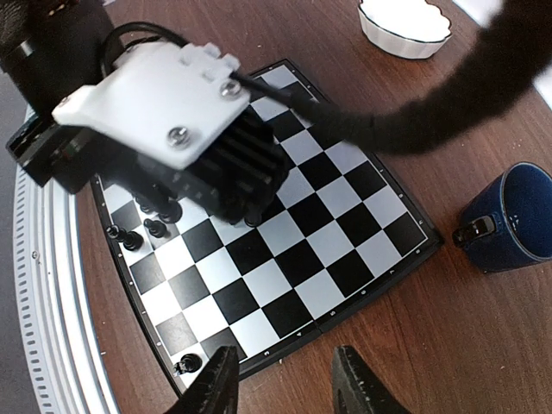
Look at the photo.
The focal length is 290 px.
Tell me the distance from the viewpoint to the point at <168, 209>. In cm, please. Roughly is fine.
19 centimetres
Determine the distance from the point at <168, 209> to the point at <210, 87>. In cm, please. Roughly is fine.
12 centimetres
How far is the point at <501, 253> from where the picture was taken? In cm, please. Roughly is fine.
19 centimetres
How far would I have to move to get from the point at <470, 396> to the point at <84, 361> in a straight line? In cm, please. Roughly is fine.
40 centimetres
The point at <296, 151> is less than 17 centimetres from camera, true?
No
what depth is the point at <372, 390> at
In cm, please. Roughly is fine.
6 centimetres
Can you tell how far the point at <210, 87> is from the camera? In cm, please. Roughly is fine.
9 centimetres
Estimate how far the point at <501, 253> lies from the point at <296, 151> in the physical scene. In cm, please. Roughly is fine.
21 centimetres
